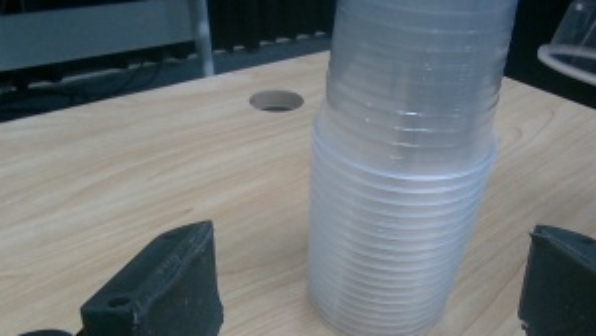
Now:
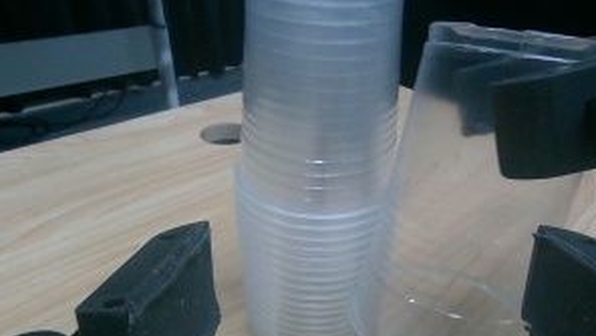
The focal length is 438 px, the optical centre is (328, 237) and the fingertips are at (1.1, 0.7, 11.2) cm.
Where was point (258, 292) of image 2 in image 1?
[325, 259]
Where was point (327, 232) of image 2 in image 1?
[413, 195]
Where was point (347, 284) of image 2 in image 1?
[428, 255]
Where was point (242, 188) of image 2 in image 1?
[321, 139]
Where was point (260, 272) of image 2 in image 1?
[330, 236]
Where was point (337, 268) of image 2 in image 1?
[419, 237]
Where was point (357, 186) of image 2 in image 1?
[454, 145]
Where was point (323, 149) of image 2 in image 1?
[421, 100]
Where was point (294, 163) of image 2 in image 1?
[386, 115]
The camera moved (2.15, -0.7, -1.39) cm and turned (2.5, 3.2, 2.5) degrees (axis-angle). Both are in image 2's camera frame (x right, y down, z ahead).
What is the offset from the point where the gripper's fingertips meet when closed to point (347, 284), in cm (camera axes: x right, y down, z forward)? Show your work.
Same point in image 1: (428, 255)
Lens distortion: small
Without the rotation = (428, 255) rotated by (-2.5, -3.2, -2.5) degrees = (404, 270)
Shift in x = 404 - 347 = 57 px
Pixels from centre = 404 - 328 = 76 px
Depth = (focal length * move right - pixels from centre * move ahead) / shift = (438 * 2.15 - 76 * (-1.39)) / 57 = (941.7 - (-105.64)) / 57 = 1047.34 / 57 = 18.4 cm
Right of the camera = (x - centre x) * depth / focal length = (347 - 328) * 18.4 / 438 = 0.8 cm
Down from the camera = (y - centre y) * depth / focal length = (284 - 237) * 18.4 / 438 = 2.0 cm
From the fingertips = (right, down, depth) - fingertips = (0.8, 2.0, 18.4) - (1.1, 0.7, 11.2) = (-0.3, 1.3, 7.2) cm
Would the fingertips close on that exact spot? no
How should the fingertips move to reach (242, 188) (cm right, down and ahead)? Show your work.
Same point in image 1: (321, 139)
Lens distortion: small
Without the rotation = (321, 139) rotated by (-2.5, -3.2, -2.5) degrees = (293, 160)
Shift in x = 293 - 242 = 51 px
Pixels from centre = 293 - 328 = -35 px
Depth = (focal length * move right - pixels from centre * move ahead) / shift = (438 * 2.15 - (-35) * (-1.39)) / 51 = (941.7 - 48.65) / 51 = 893.05 / 51 = 17.5 cm
Right of the camera = (x - centre x) * depth / focal length = (242 - 328) * 17.5 / 438 = -3.4 cm
Down from the camera = (y - centre y) * depth / focal length = (188 - 237) * 17.5 / 438 = -2.0 cm
From the fingertips = (right, down, depth) - fingertips = (-3.4, -2.0, 17.5) - (1.1, 0.7, 11.2) = (-4.5, -2.7, 6.3) cm
Would the fingertips close on that exact spot? no
